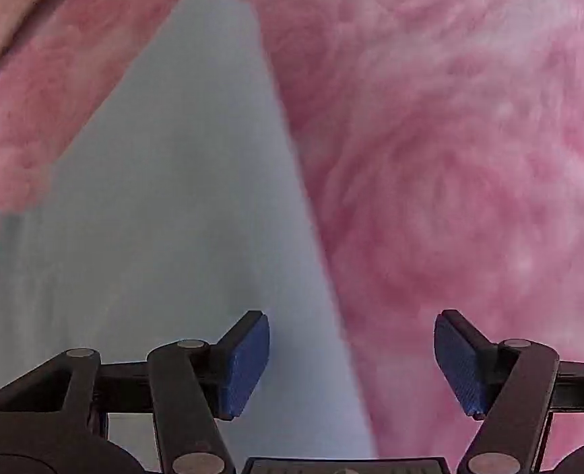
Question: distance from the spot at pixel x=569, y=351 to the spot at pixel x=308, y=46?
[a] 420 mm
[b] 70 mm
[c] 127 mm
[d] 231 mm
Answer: d

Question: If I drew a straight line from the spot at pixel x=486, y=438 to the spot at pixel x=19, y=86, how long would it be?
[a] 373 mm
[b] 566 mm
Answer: b

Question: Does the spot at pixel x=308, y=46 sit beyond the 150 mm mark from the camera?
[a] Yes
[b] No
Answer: a

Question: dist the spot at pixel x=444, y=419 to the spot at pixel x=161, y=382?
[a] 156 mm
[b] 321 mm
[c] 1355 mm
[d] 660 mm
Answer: a

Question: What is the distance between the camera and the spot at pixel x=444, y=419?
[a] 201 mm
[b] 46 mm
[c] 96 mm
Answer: a

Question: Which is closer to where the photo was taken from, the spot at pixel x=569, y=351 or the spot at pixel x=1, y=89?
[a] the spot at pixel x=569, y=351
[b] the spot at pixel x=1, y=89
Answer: a

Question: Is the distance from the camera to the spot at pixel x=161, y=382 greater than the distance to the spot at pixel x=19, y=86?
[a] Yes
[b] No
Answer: b

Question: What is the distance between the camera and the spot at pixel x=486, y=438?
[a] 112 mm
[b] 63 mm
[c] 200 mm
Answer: b

